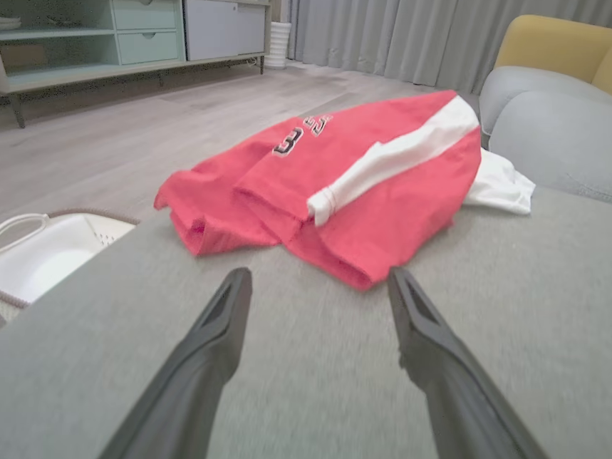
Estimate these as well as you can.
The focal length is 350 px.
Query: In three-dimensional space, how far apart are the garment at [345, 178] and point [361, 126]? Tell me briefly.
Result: approx 0.073 m
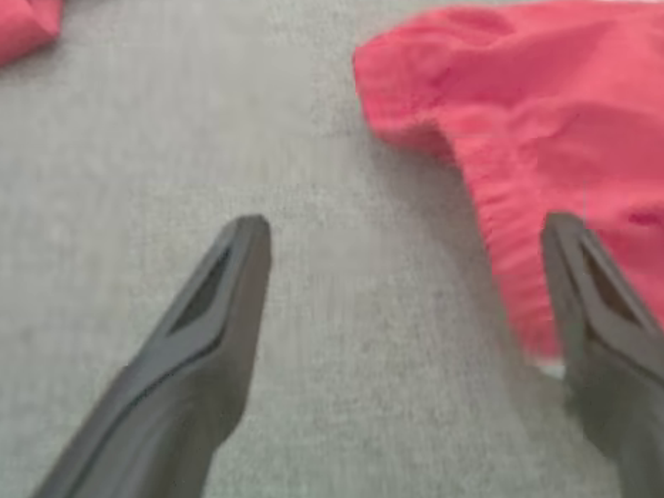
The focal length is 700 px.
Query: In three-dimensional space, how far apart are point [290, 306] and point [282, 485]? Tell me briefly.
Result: approx 0.044 m
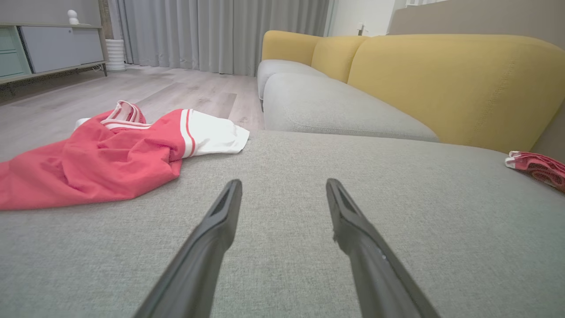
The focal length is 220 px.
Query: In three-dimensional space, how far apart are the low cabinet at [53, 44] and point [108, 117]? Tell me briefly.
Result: approx 2.275 m
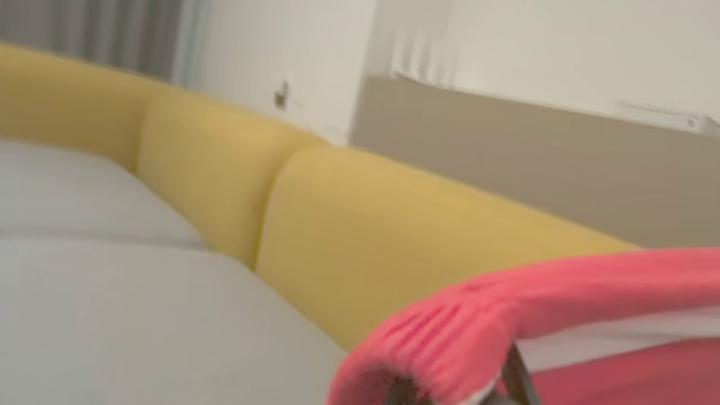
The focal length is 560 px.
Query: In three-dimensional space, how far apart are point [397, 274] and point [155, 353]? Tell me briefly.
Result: approx 0.409 m
